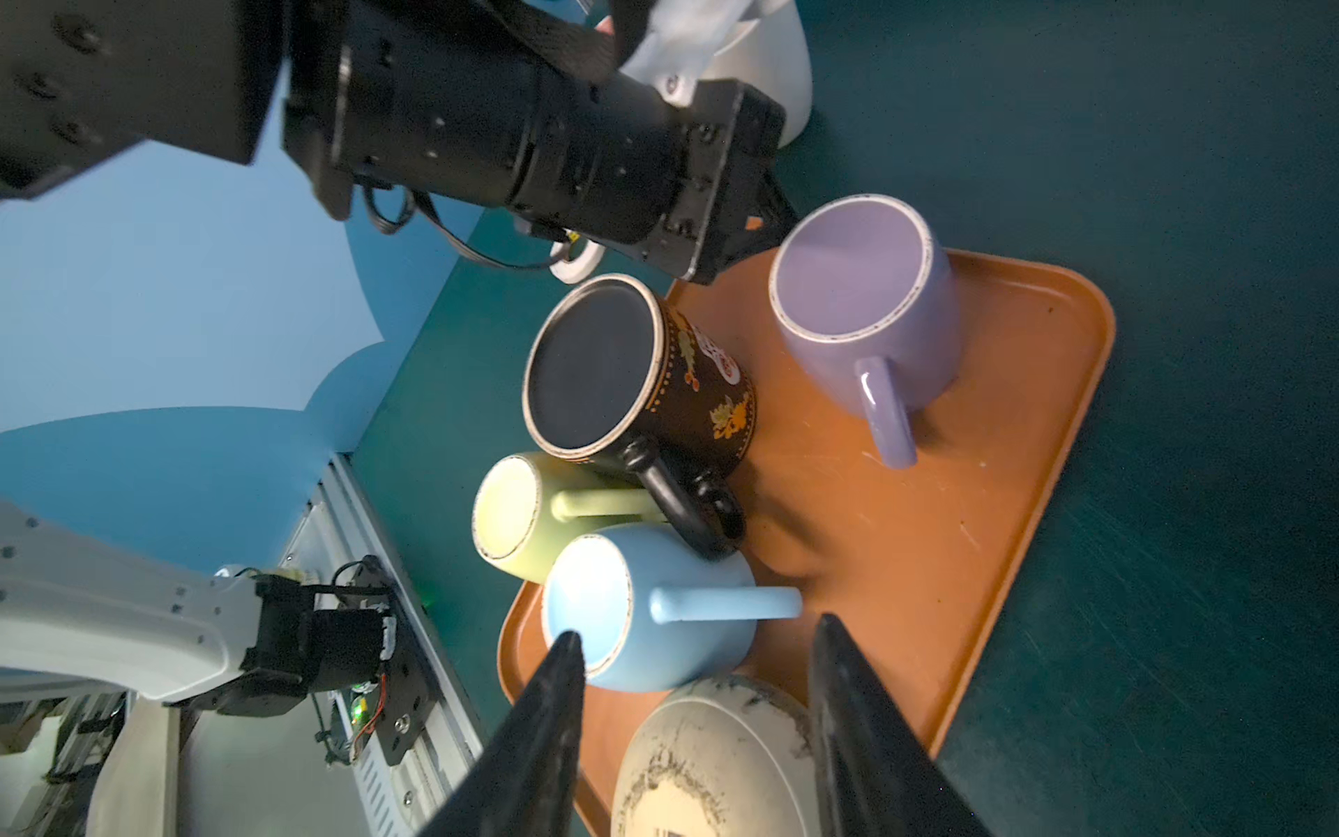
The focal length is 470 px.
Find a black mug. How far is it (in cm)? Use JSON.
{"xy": [639, 402], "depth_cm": 23.1}
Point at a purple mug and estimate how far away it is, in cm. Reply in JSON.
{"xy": [862, 274], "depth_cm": 21.3}
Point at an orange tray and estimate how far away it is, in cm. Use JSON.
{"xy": [899, 550], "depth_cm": 24.8}
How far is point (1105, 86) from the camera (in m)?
0.268
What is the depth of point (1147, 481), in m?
0.206
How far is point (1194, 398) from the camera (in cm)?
20.6
